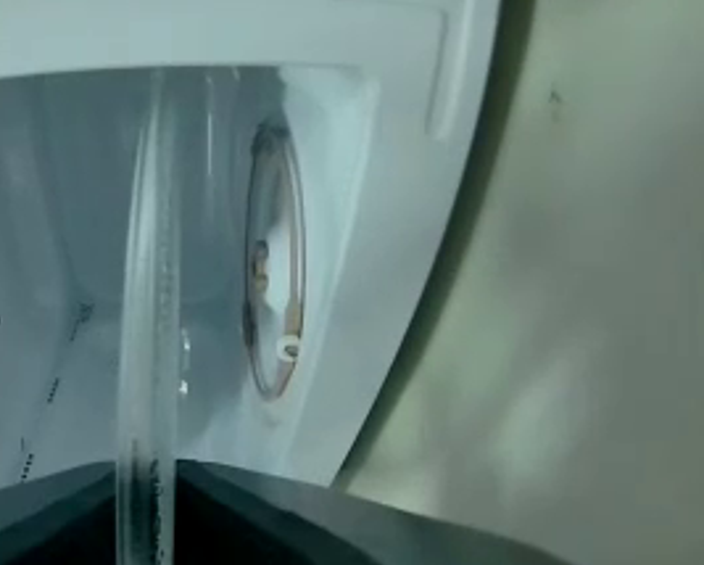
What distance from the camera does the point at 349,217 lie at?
111 mm

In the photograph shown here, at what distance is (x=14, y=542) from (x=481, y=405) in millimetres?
134

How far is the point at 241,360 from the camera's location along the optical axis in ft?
1.184

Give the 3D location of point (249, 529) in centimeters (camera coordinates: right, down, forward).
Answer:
(-1.7, 5.1, 7.4)

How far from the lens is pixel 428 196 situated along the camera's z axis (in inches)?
4.46

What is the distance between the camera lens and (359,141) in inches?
3.94

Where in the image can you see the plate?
(148, 307)

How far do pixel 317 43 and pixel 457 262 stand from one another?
0.090 meters

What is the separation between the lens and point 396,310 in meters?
0.135

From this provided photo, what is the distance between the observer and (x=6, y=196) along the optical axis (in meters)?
0.226

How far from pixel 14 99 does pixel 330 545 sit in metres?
0.352

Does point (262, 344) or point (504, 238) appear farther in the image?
point (262, 344)

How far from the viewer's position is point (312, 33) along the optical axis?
7.9 centimetres

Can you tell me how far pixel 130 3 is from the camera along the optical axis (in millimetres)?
62

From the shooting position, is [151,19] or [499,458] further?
[499,458]

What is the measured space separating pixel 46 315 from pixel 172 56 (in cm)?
35.0

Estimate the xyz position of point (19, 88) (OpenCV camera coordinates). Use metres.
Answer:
(-0.249, -0.163, 0.220)

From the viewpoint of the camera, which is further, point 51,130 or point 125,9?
point 51,130
